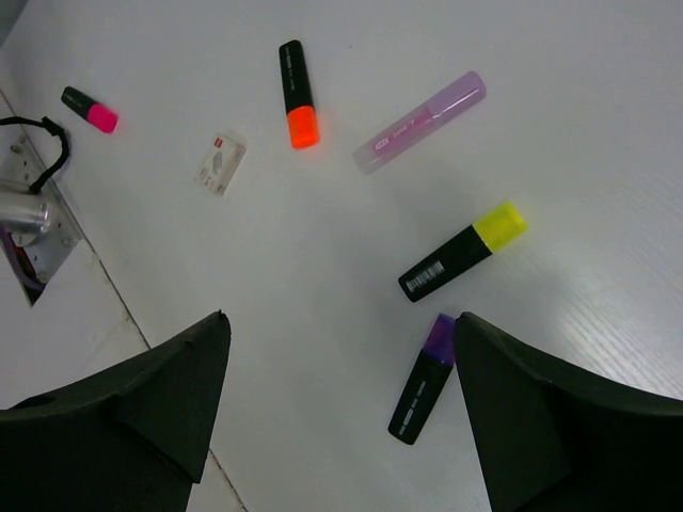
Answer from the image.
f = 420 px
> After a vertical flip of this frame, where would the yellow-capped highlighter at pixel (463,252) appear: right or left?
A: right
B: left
A: right
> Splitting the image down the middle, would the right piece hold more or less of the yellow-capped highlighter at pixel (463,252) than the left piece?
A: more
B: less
A: more
